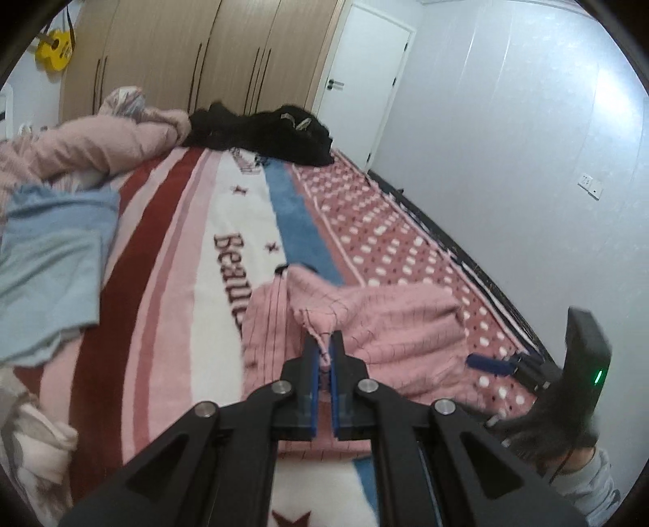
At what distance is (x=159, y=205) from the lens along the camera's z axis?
0.424 metres

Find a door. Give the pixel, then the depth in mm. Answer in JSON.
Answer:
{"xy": [365, 81], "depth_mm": 2010}

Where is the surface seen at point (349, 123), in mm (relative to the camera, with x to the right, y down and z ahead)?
(294, -1618, 2326)

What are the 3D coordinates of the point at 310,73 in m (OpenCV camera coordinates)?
(-0.090, -1.488, 1.410)

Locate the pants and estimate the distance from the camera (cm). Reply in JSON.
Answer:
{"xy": [390, 324], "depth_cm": 23.8}

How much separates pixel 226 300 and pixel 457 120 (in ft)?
7.129

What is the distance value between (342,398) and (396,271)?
372 mm

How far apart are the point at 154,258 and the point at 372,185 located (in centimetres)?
69.3

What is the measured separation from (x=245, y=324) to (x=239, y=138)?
795 mm

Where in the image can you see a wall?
(527, 162)

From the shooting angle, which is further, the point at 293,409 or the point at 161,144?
the point at 161,144

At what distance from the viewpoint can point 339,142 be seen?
96.83 inches

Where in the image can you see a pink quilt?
(89, 150)

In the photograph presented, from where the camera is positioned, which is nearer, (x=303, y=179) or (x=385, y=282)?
(x=385, y=282)

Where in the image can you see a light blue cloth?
(53, 260)

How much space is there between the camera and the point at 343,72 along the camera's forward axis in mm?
1884

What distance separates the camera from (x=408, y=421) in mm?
61

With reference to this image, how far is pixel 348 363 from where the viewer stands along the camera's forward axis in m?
0.096

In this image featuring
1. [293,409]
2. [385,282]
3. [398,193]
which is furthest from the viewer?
[398,193]

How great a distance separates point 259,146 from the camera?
30.43 inches

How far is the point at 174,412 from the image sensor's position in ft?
0.561

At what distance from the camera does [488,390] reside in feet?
0.835
